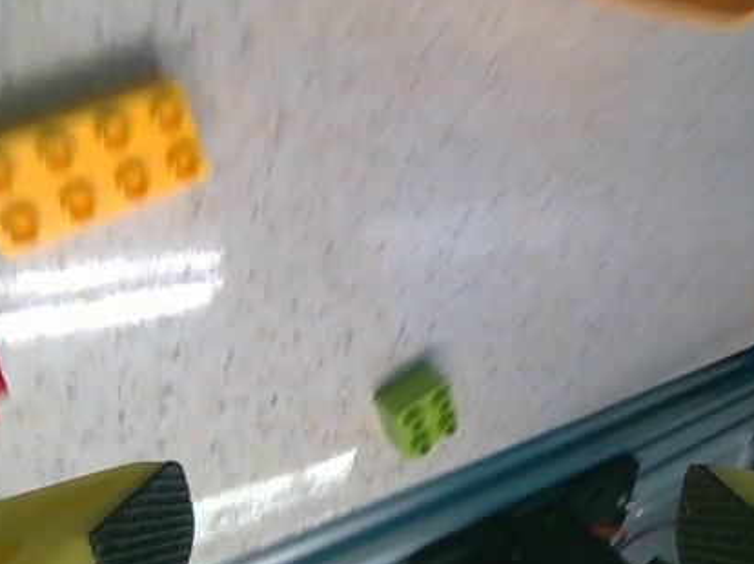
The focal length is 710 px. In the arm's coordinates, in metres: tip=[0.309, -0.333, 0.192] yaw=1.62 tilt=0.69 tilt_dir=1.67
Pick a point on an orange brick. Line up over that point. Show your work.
Orange brick: at (81, 161)
Spot straight below the gripper: (96, 180)
Offset right in the image ~ -0.003 m
Offset up in the image ~ 0.006 m
Image right, in the arm's axes = (cos(yaw), sin(yaw)) = (cos(1.62), sin(1.62)) = (-0.049, 0.999)
Image up, in the arm's axes = (-sin(yaw), cos(yaw)) = (-0.999, -0.049)
Move = offset right * image right + offset up * image up = -0.003 * (-0.049, 0.999) + 0.006 * (-0.999, -0.049) = (-0.006, -0.003) m
Target = tip + move = (0.309, -0.333) + (-0.006, -0.003) = (0.303, -0.336) m
Distance to move = sqrt((-0.006)**2 + (-0.003)**2) = 0.007 m
Lined up before the move (within 0.02 m)? 0.007 < 0.02, so yes
